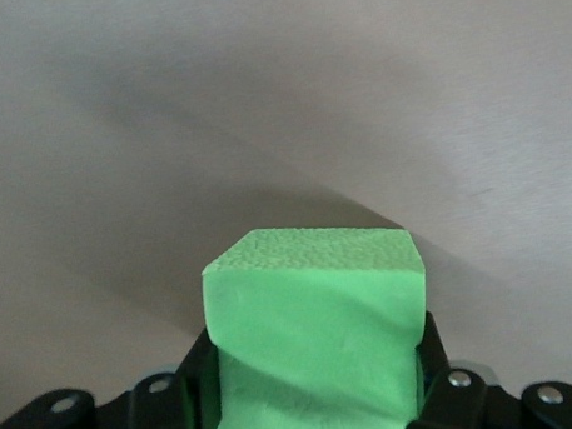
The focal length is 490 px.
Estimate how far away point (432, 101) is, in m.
0.190
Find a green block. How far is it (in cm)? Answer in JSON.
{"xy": [314, 310], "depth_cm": 13.2}
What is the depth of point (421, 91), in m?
0.190
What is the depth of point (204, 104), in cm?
19.2
